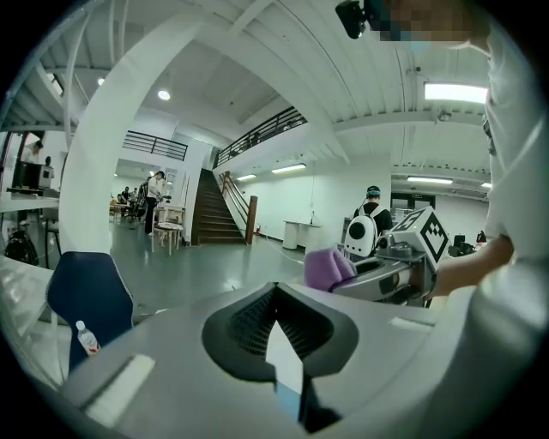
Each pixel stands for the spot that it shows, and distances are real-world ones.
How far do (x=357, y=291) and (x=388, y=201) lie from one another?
10.404 ft

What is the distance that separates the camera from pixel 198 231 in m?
2.495

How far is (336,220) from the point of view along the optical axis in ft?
9.498

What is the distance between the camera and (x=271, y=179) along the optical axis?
4.317 meters

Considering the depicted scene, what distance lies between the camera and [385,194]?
89.38 inches

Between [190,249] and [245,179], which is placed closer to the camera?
[190,249]

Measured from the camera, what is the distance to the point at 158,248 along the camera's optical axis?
5.667 ft

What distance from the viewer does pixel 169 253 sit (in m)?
1.642

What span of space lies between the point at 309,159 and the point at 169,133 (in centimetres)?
562.0

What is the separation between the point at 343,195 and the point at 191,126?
660.3 centimetres

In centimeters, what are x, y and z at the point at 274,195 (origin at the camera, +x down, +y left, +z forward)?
(-77.6, 0.7, 416.8)

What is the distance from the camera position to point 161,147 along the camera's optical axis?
3.802 metres

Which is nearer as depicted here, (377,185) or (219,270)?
(219,270)

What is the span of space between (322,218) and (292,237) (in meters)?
0.912

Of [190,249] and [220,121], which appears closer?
[190,249]

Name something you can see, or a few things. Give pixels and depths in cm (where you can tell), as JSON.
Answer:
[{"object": "notebook", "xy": [287, 399]}, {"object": "cloth", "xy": [326, 267], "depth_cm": 14.0}]

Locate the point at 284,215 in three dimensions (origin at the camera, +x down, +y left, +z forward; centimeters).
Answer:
(-9.6, -30.1, 385.1)

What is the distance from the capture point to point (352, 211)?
2.680 meters
